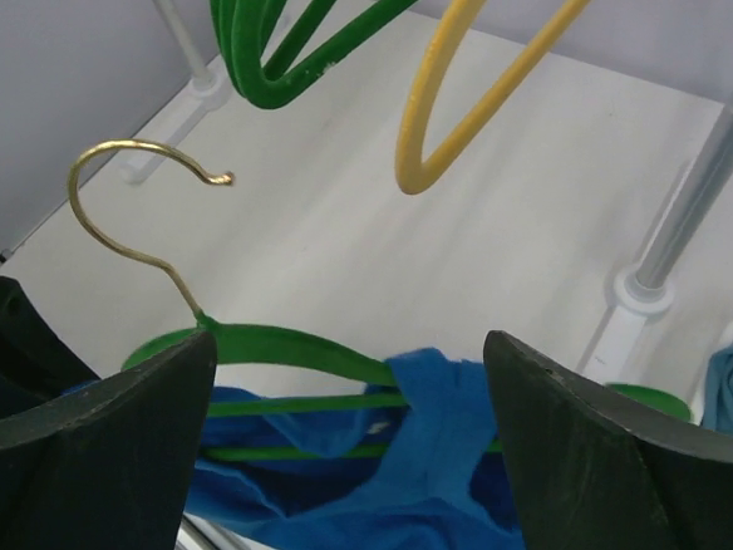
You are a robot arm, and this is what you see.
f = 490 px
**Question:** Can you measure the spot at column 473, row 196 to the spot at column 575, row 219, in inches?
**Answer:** About 4.6 in.

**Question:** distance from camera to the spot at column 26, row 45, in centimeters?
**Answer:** About 63.1 cm.

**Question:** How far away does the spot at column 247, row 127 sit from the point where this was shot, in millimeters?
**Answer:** About 701 mm.

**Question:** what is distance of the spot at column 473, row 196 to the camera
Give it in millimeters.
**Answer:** About 590 mm.

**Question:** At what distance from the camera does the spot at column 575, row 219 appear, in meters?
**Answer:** About 0.556 m.

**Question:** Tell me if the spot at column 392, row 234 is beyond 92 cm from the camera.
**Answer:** No.

